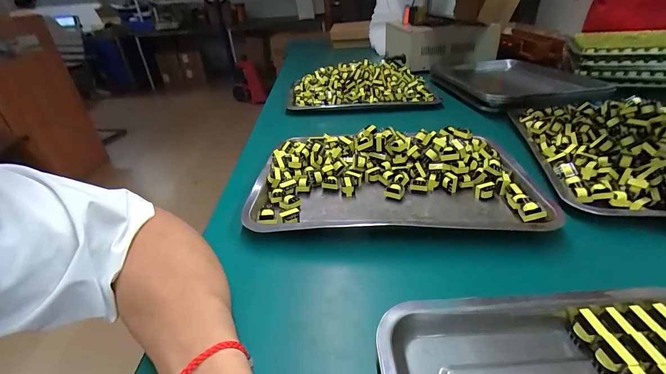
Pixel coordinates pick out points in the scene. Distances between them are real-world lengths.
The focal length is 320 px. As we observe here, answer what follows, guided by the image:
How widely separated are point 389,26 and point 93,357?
140.2cm

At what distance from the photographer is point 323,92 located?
0.826 metres

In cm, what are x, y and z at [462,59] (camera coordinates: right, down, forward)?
(44.7, -44.1, 109.8)

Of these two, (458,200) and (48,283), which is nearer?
(48,283)

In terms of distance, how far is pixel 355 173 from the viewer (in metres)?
0.491

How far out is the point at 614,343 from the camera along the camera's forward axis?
9.31 inches

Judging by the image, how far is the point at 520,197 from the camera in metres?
0.405

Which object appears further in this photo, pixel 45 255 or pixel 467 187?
pixel 467 187

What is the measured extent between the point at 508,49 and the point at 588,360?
4.053 ft

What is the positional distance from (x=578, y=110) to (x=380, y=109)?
396 mm

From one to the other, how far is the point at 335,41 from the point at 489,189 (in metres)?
1.428

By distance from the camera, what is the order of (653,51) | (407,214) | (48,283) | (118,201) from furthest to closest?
1. (653,51)
2. (407,214)
3. (118,201)
4. (48,283)

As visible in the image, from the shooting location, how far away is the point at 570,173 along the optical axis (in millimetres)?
449

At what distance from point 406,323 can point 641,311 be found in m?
0.191

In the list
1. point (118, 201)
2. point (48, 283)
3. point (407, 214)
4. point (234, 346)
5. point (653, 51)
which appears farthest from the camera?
point (653, 51)

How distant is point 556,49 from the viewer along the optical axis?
3.643ft

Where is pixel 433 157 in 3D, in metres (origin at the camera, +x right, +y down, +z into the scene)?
(0.152, -0.044, 0.480)

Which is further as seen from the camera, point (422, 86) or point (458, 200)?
point (422, 86)

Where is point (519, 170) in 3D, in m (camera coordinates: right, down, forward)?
(0.273, -0.023, 0.467)

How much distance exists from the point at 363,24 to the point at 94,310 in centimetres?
169.1

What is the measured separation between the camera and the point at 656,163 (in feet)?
1.327

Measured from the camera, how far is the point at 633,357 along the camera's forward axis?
0.749 feet

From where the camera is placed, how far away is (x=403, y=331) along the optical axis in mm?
274
